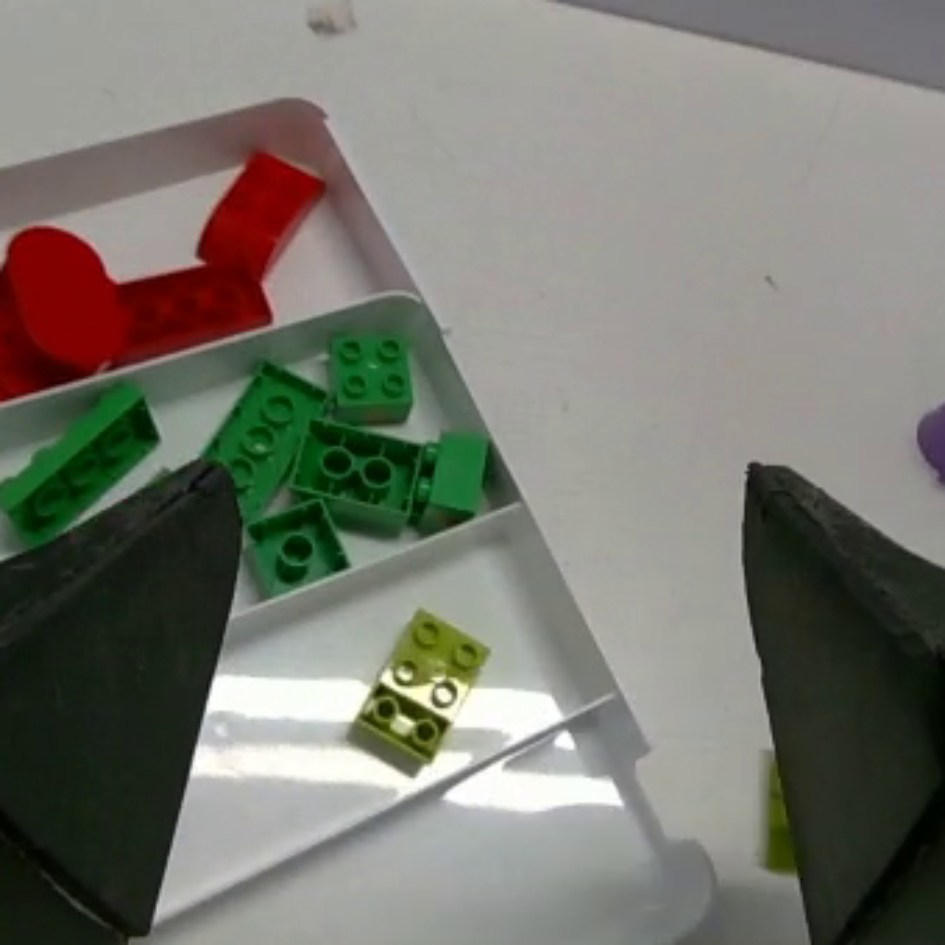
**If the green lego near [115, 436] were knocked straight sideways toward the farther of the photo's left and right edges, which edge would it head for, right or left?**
right

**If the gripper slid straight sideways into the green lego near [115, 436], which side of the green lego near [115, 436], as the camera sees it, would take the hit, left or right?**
right

